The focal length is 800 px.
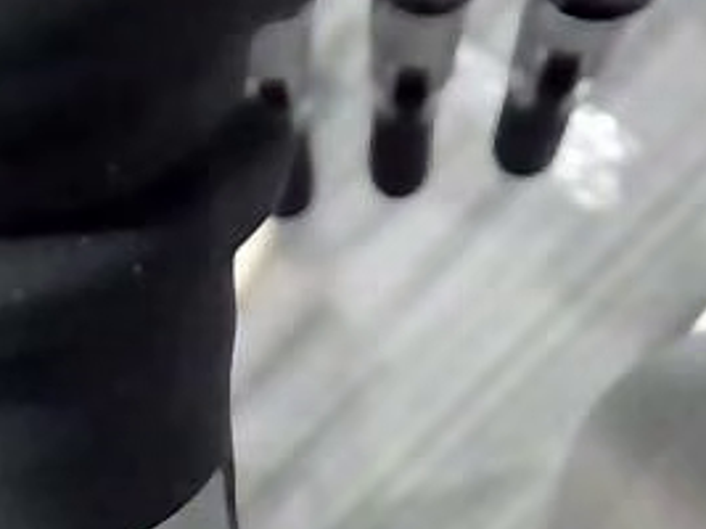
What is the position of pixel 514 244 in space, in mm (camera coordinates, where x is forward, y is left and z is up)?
(537, -110, 14)

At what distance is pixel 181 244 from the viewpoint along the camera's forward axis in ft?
0.194

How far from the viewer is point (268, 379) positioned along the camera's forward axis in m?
0.588

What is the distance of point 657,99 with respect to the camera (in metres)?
0.519

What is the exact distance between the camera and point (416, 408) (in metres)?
0.542

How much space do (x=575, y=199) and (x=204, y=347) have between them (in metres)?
0.492

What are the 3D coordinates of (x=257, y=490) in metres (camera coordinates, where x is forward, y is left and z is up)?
(0.583, 0.069, -0.166)

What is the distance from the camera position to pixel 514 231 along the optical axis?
0.539 m

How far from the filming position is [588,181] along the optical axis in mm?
528

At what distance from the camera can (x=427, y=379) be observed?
0.543m

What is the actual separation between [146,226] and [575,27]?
0.117 metres

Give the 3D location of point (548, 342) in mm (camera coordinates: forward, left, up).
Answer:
(519, -128, -50)

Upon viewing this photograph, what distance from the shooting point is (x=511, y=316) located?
1.737 ft

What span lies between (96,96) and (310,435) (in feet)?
1.755

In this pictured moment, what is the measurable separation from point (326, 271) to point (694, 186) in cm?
25.4

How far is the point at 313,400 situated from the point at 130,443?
514mm

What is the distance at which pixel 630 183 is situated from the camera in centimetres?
51.8
